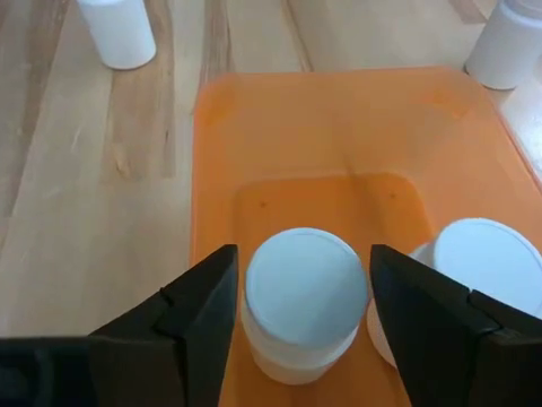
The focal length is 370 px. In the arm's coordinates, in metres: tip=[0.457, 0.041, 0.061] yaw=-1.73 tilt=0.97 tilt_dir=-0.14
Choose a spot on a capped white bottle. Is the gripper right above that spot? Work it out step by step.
Capped white bottle: pixel (303, 287)
Going straight down, the gripper lands at: (312, 266)
Error right in the image ≈ -0.003 m
Error up in the image ≈ -0.009 m
Image right, in the arm's axes = (cos(yaw), sin(yaw)) = (cos(-1.73), sin(-1.73)) = (-0.159, -0.987)
Image up, in the arm's axes = (-sin(yaw), cos(yaw)) = (0.987, -0.159)
Move = error right × image right + error up × image up = -0.003 × (-0.159, -0.987) + (-0.009) × (0.987, -0.159) = (-0.008, 0.004) m
New position = tip + move = (0.457, 0.041) + (-0.008, 0.004) = (0.449, 0.045) m
Length of the move = √((-0.008)² + 0.004²) = 0.009 m
Lined up (within 0.02 m)? 0.009 < 0.02, so yes
